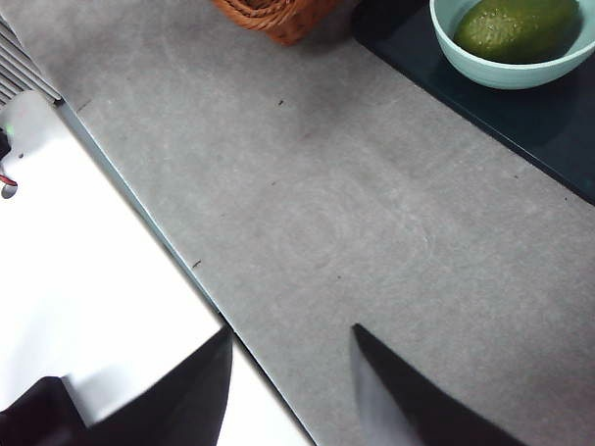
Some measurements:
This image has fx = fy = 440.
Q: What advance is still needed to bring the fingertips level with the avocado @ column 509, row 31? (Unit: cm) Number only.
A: 21.6
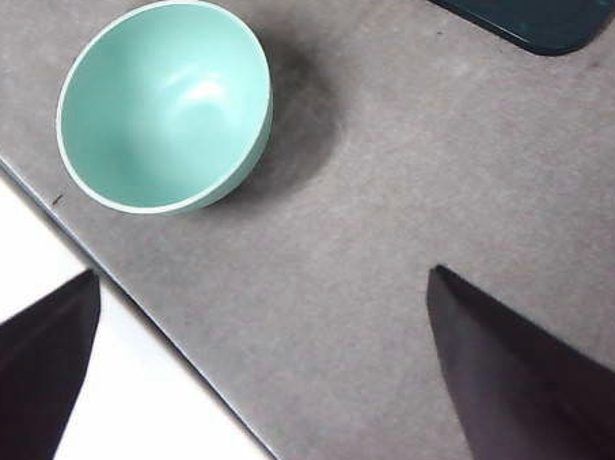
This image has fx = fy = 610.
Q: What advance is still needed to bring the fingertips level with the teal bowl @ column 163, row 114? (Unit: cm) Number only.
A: 25.1
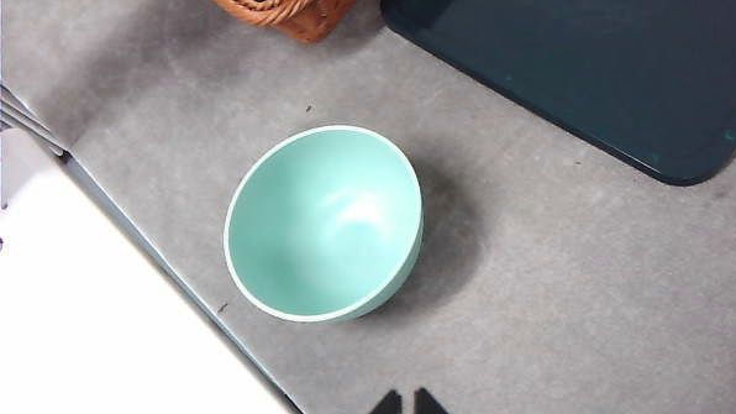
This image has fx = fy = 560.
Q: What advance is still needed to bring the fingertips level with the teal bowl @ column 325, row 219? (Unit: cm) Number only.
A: 25.6
